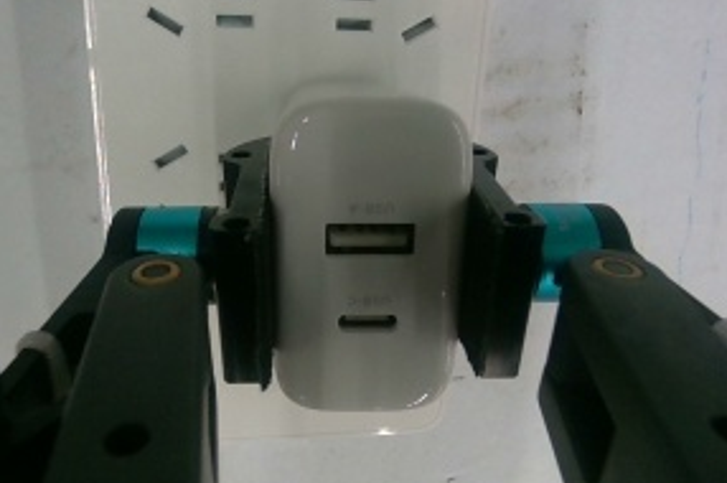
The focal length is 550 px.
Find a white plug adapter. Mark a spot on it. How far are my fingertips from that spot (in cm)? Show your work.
Where the fingertips would meet: pixel (353, 247), depth ≈ 11.2 cm
White plug adapter: pixel (372, 148), depth ≈ 8.7 cm
Forward = object depth - fingertip depth = 8.7 - 11.2 = -2.5 cm
Right of the fingertips ≈ 0.1 cm
Down from the fingertips ≈ -1.7 cm
Total distance = √(forward² + right² + down²) = √((-2.5)² + 0.1² + (-1.7)²) = 3.0 cm
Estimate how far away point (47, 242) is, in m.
0.154
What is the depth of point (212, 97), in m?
0.118
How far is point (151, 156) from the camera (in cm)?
12.0
